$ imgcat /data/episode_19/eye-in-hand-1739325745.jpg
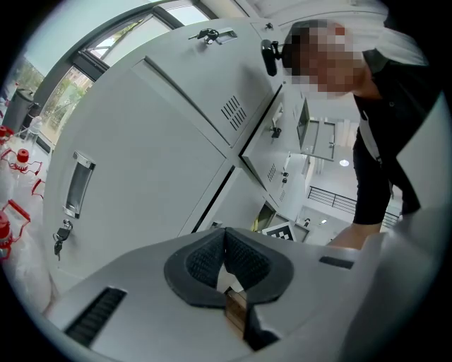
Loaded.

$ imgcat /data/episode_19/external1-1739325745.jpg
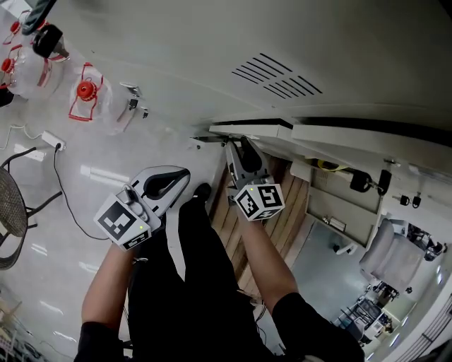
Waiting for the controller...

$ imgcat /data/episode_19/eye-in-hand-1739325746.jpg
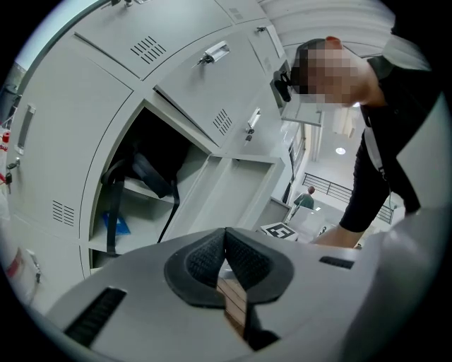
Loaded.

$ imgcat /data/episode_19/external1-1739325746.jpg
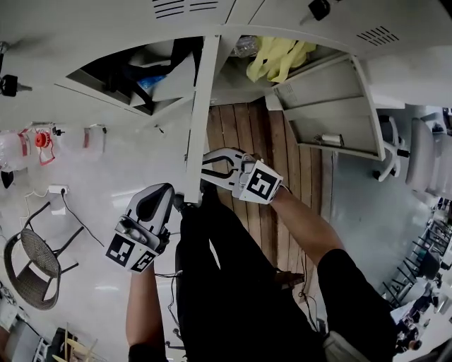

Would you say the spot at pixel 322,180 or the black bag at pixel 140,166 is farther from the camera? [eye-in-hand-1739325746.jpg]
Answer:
spot at pixel 322,180
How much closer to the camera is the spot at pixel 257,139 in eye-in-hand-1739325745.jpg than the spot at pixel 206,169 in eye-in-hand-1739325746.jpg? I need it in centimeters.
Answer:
6.8
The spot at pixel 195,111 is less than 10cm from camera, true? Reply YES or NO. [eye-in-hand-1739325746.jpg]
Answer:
NO
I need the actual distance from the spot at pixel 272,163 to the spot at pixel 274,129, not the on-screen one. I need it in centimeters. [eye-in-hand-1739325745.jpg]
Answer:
15.2
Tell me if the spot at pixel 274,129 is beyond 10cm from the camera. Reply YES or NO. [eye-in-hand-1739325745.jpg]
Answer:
YES
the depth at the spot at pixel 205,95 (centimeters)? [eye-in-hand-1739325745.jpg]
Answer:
18.1
